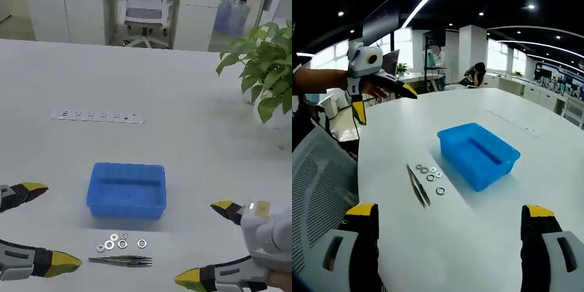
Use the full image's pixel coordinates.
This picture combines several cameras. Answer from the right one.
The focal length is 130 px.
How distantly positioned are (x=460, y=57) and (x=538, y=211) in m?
4.69

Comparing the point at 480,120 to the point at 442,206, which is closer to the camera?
the point at 442,206

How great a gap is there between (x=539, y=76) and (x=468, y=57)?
2715 mm

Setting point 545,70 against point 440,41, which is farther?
point 545,70

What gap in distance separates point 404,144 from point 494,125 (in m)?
0.33

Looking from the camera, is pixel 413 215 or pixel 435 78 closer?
pixel 413 215

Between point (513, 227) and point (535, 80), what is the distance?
5.33 meters

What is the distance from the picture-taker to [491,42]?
3.52m

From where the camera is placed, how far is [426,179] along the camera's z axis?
266 mm

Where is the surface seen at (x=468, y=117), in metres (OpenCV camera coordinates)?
(0.123, -0.121, 0.515)

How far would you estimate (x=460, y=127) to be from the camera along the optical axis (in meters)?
0.34

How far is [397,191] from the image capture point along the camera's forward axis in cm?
24.1

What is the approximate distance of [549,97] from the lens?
5.104ft

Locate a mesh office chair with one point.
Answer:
[311,183]

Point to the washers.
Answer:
(430,176)

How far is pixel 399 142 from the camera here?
1.251 ft

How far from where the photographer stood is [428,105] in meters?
0.65

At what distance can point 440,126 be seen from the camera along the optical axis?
1.490ft

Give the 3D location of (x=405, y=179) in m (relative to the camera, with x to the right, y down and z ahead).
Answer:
(-0.072, 0.071, 0.267)
